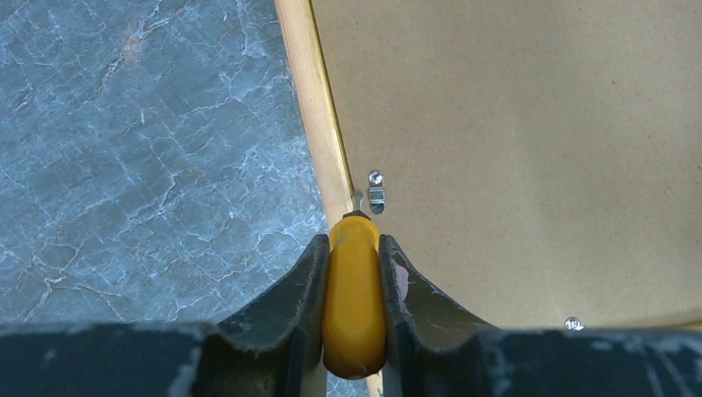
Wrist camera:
1. between the surface at (381, 271) and the surface at (109, 305) which is further from camera
Format: JSON
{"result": "surface at (109, 305)"}
2. What's the z-distance of the surface at (256, 91) from the camera (centimetres)? Format: JSON
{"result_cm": 22.8}
3. How far is the surface at (12, 192) from where the picture was taken (centimetres)? Format: JSON
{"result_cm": 25.0}
4. what's the gap in depth from the surface at (373, 91) to the surface at (30, 186)
Measure in centimetres. Format: JSON
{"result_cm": 3.5}
5. How far does the camera sit from the surface at (143, 246) (centimetres)? Format: JSON
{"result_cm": 25.2}
6. Distance between the surface at (256, 91) and the surface at (12, 192) please
Measure in centimetres. Format: JSON
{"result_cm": 15.8}
